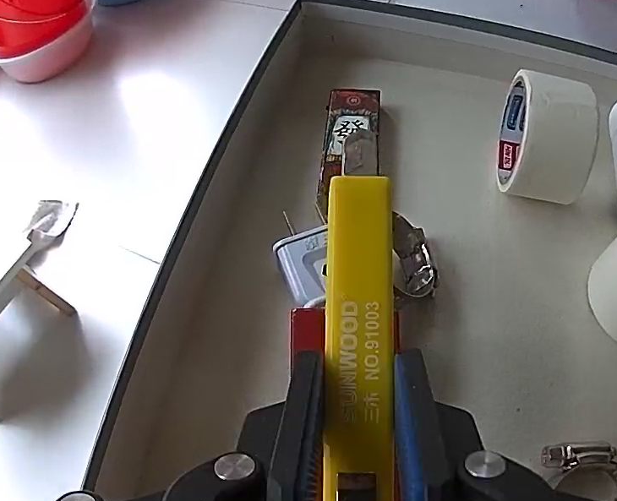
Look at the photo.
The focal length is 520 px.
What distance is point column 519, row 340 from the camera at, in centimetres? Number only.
17.9
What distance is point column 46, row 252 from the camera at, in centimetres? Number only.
86.8
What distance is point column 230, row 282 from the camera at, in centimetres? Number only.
19.8
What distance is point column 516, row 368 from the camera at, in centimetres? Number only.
17.3
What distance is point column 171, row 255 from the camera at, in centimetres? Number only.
17.0
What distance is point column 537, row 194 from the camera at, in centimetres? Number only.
19.0
